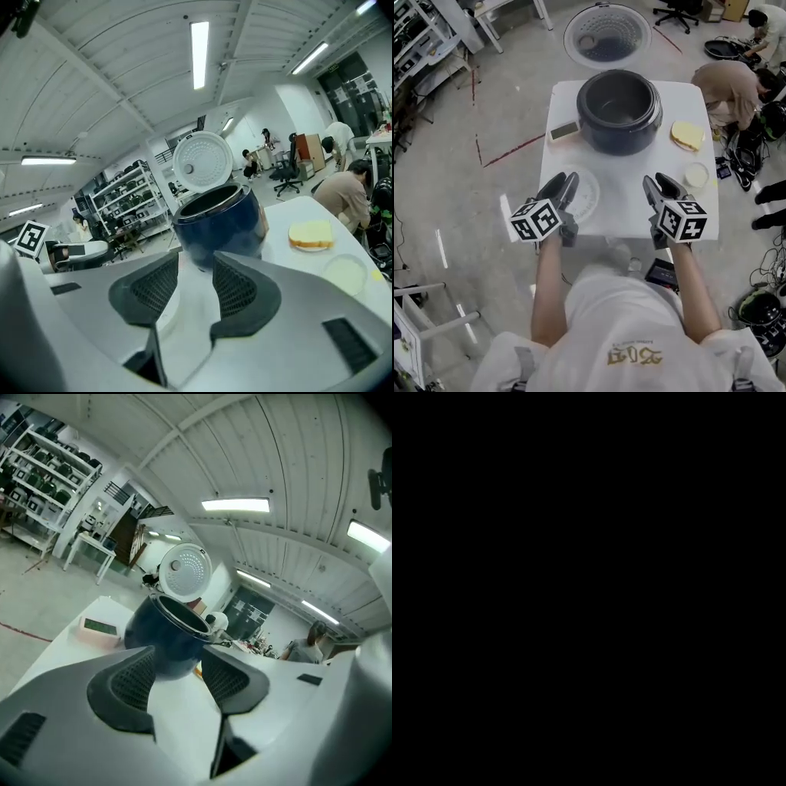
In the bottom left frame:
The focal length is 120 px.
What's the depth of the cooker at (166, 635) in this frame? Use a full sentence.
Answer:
The cooker at (166, 635) lies at roughly 0.27 m from the camera.
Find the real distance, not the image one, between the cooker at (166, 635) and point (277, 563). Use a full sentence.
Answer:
A straight line from the cooker at (166, 635) to point (277, 563) would be 3.44 m long.
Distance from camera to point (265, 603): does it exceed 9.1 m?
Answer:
No.
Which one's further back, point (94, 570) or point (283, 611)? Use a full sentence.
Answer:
Out of point (94, 570) and point (283, 611), the one further from the camera is point (283, 611).
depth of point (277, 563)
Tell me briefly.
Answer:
By my estimate, point (277, 563) is 2.76 m from the camera.
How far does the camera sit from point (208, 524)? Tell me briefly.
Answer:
Point (208, 524) lies at roughly 2.78 m from the camera.
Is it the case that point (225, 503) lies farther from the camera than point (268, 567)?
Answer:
No.
